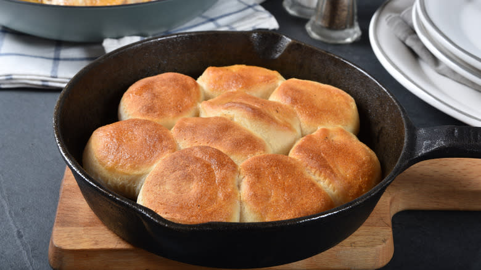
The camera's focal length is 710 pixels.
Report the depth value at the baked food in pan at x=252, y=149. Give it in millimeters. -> Roughly 523 millimeters.
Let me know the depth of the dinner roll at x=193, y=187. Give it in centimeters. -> Roughly 49 centimeters.
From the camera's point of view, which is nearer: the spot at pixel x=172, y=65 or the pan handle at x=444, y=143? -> The pan handle at x=444, y=143.
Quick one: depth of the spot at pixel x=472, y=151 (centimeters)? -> Roughly 50 centimeters.
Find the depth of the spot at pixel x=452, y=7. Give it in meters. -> Roughly 0.69 meters.
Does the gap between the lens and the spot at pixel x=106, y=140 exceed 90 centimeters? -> No.
